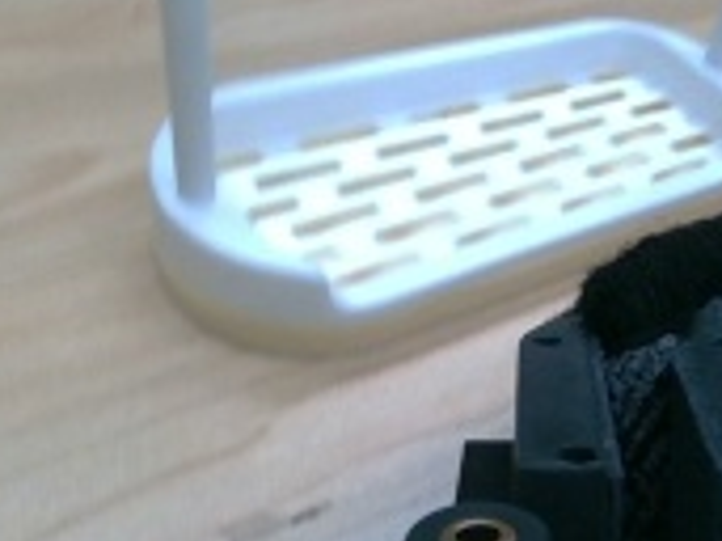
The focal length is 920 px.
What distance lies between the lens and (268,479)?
0.576 ft

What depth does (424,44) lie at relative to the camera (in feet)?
0.982

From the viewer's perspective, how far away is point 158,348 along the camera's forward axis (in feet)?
0.648

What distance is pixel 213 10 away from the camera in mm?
299

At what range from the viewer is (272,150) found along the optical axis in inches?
8.96

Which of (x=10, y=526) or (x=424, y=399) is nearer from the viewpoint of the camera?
(x=10, y=526)

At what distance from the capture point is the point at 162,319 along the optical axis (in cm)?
20.3

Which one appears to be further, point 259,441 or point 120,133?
point 120,133

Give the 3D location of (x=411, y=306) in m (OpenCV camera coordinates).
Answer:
(0.011, 0.008, 0.196)

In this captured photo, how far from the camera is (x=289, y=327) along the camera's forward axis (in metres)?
0.191

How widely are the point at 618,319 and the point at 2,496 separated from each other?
0.120 metres

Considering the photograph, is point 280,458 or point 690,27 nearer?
point 280,458

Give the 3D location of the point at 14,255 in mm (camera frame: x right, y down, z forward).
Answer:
(-72, -2, 214)

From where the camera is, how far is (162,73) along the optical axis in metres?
0.271

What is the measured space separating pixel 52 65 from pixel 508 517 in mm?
231

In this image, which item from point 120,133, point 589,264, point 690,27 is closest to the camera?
point 589,264

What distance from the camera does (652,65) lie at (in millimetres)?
268

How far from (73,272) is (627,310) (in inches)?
5.70

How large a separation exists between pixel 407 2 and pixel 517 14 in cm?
3.8

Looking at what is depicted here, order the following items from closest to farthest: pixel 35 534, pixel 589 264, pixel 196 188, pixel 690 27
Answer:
pixel 35 534, pixel 196 188, pixel 589 264, pixel 690 27

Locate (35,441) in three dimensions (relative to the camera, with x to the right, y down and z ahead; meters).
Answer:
(-0.058, 0.032, 0.179)

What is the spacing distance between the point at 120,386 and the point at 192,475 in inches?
1.02

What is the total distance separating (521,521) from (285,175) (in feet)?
0.529
